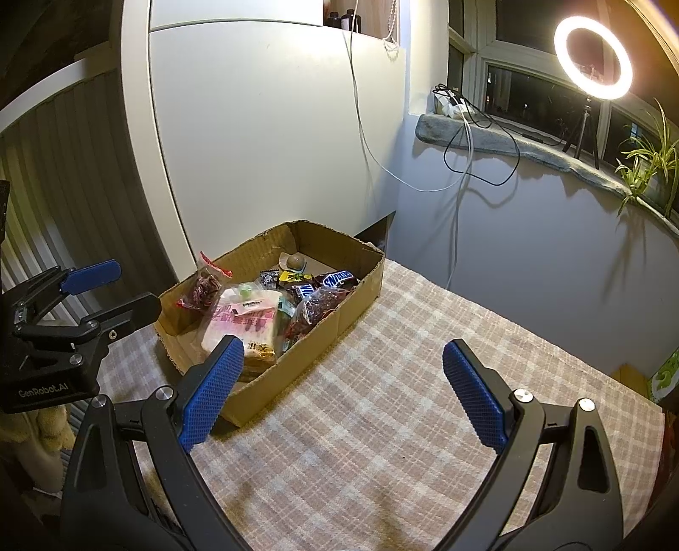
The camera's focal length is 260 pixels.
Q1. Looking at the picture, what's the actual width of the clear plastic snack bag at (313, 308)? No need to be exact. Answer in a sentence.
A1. Width-wise, the clear plastic snack bag at (313, 308) comes in at 29 millimetres.

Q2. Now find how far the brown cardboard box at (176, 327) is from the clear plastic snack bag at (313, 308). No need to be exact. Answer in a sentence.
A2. The distance from the clear plastic snack bag at (313, 308) to the brown cardboard box at (176, 327) is 187 millimetres.

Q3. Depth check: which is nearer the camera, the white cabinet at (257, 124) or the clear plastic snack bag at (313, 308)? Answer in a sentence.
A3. Measured from the camera, the closer of the white cabinet at (257, 124) and the clear plastic snack bag at (313, 308) is the clear plastic snack bag.

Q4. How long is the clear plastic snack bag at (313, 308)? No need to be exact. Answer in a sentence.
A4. Tip to tip, the clear plastic snack bag at (313, 308) measures about 74 millimetres.

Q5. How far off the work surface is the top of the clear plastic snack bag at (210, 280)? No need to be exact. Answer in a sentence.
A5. Measured up from the work surface, the highest point of the clear plastic snack bag at (210, 280) is at 71 millimetres.

